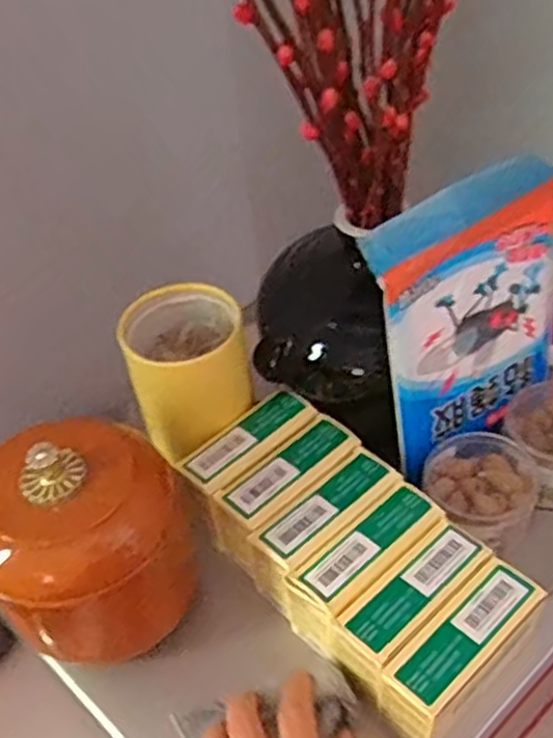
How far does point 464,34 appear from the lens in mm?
882

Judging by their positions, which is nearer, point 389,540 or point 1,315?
point 389,540

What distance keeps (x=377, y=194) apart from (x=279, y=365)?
0.13 metres

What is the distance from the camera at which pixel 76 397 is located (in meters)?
0.76

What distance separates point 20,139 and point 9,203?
5.3cm

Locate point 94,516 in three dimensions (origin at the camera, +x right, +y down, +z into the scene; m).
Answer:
(-0.100, 0.082, 0.412)

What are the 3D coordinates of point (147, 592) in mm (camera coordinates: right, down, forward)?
(-79, 136, 448)

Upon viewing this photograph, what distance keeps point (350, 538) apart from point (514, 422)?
0.536 feet

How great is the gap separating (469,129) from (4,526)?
0.80 metres

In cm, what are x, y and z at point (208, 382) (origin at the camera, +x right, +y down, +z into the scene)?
(-4.5, 1.1, 50.4)

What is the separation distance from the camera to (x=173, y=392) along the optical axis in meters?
0.51

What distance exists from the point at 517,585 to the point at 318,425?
17.6cm

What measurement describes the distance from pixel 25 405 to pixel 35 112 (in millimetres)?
261

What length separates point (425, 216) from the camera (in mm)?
470

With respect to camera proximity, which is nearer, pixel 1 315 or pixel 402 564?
pixel 402 564

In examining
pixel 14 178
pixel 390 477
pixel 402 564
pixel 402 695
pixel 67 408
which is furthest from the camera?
pixel 67 408

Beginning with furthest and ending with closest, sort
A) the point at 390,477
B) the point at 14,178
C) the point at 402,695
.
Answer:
the point at 14,178, the point at 390,477, the point at 402,695

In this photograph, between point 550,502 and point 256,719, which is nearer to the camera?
point 256,719

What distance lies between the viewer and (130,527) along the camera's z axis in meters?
0.43

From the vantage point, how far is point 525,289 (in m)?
0.52

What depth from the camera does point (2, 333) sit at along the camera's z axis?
72.5cm

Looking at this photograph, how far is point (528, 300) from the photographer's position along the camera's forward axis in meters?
0.52

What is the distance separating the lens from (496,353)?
1.743ft
